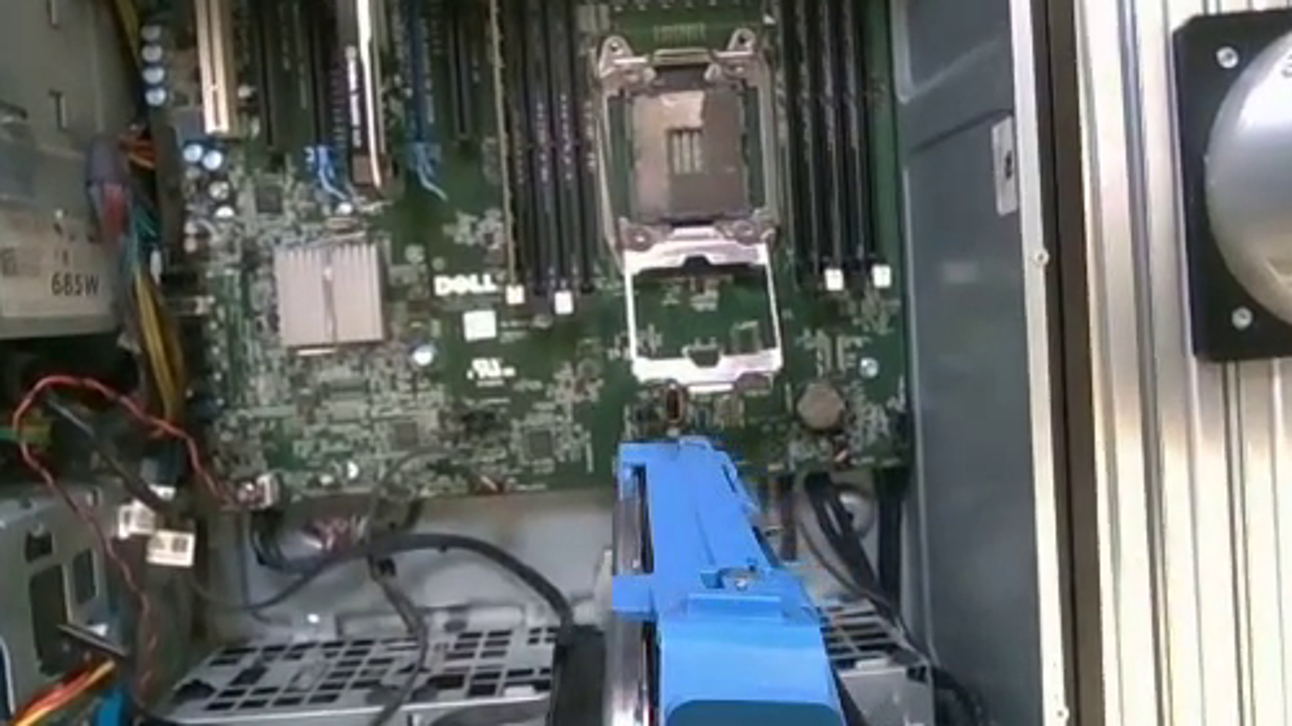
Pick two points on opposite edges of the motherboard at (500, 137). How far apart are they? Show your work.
Real span ≈ 31.2 cm
Edges: (169, 160), (888, 112)
Span in pixels = √((888 - 169)² + (160 - 112)²) = 721 px
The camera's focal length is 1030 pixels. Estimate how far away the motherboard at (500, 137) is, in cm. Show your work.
Depth = focal length · real span / span in pixels = 1030 · 31.2 / 721 = 44.6 cm
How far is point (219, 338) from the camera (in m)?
0.448
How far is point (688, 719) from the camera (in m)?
0.102
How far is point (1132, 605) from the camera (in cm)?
48.5
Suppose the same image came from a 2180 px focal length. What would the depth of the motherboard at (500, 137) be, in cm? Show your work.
Depth = focal length · real span / span in pixels = 2180 · 31.2 / 721 = 94.3 cm
